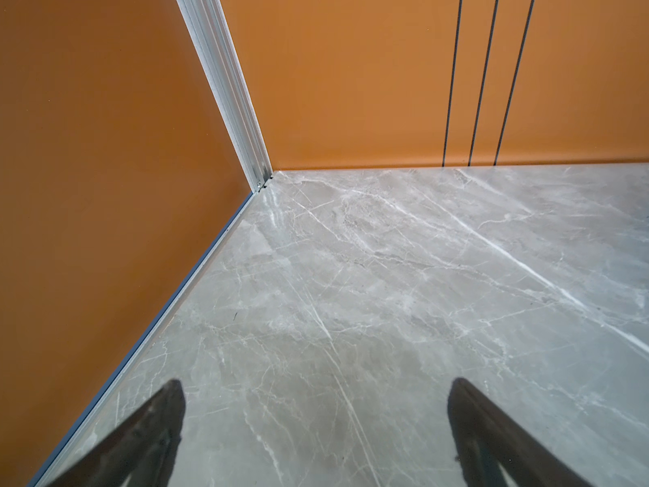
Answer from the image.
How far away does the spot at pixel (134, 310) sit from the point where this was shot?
32 cm

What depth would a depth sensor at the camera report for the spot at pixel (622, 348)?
21 cm

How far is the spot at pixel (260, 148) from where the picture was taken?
52 cm

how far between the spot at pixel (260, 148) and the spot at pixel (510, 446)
53 cm

